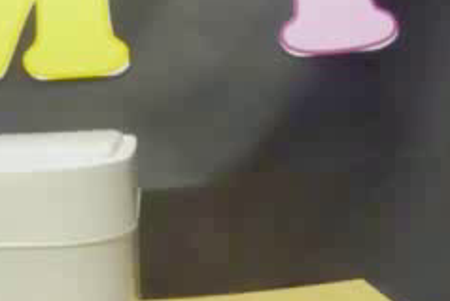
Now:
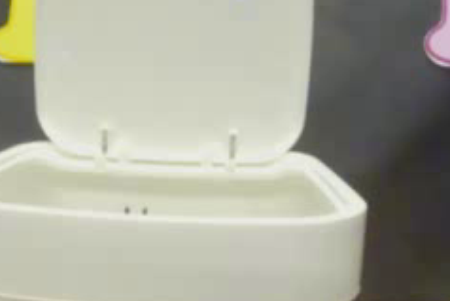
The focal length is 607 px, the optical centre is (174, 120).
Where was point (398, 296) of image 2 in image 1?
[286, 277]
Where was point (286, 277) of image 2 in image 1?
[65, 215]
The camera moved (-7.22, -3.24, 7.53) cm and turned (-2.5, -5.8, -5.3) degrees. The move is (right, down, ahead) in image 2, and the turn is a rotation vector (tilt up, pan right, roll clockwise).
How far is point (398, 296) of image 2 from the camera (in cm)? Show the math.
Same point in image 1: (286, 277)
Lens distortion: too large to triangulate
Estimated depth ≈ 73.1 cm
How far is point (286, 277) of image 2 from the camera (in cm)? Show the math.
Same point in image 1: (65, 215)
Lens distortion: too large to triangulate
Estimated depth ≈ 22.8 cm
